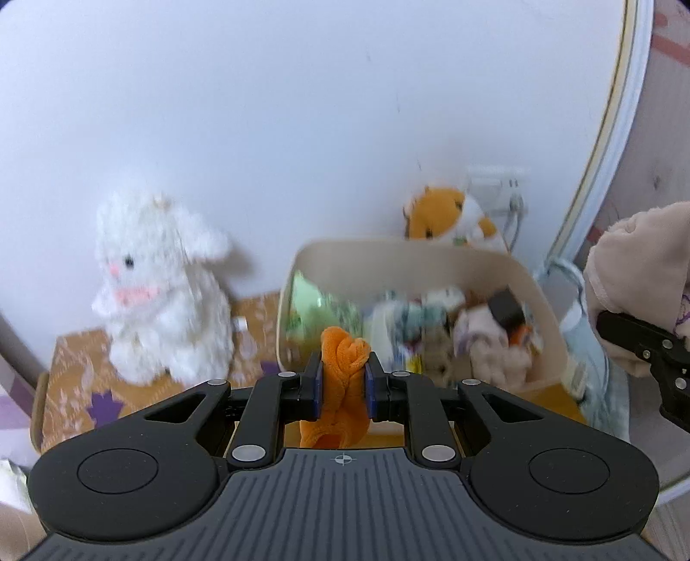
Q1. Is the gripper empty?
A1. No, it isn't.

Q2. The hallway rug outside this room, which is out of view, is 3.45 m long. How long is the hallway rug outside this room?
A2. 3.45 m

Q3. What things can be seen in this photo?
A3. A black gripper, an orange cloth, a fluffy white stuffed animal, a beige bin of mixed items, an orange and white plush, and part of another gripper on the right.

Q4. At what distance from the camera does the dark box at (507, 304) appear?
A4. 33.5 cm

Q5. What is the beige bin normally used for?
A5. Storing and carrying things.

